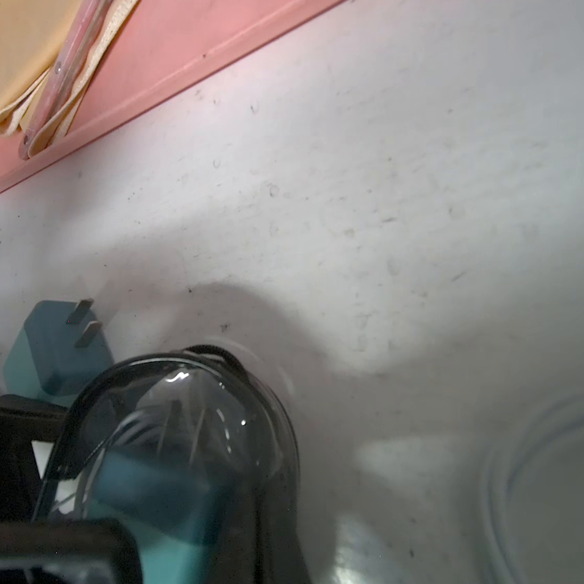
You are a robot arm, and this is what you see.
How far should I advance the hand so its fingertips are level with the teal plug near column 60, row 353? 6.1 cm
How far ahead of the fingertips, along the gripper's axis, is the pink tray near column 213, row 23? 11.6 cm
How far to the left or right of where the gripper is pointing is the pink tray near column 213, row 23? Left: 2.0 cm
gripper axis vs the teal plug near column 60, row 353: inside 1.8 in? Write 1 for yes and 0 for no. 0
